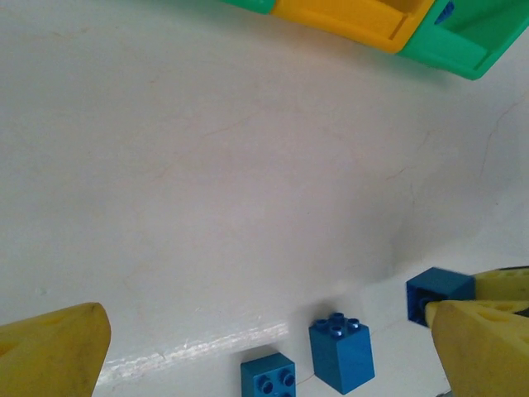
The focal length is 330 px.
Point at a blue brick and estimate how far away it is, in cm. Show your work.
Position in the image: (340, 341)
Opposite edges: (313, 357), (371, 349)
Span in the image = √((371 - 313)² + (357 - 349)²) = 59 px
Real span ≈ 4.3 cm
Depth = focal length · real span / span in the image = 330 · 4.3 / 59 = 24.1 cm
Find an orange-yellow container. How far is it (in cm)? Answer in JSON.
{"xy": [381, 24], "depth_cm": 24.0}
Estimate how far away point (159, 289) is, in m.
0.194
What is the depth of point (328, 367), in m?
0.230
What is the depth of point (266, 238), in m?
0.231
